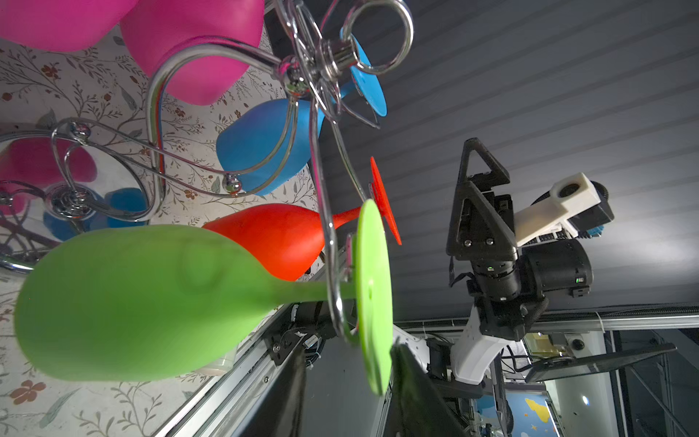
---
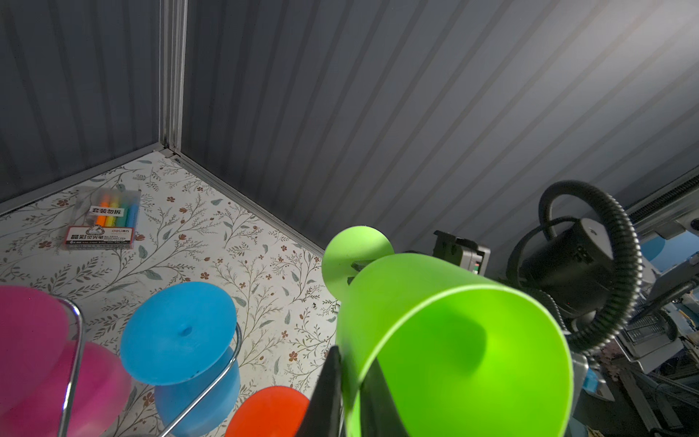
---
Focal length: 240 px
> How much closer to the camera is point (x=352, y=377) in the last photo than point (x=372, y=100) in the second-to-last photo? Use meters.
0.139 m
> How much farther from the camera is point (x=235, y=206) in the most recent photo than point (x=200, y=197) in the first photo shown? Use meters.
0.277 m
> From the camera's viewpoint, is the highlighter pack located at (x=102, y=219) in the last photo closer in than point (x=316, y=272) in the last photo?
Yep
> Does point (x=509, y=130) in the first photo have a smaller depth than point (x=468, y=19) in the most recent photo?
Nope
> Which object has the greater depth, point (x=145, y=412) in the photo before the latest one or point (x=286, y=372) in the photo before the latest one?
Point (x=145, y=412) in the photo before the latest one
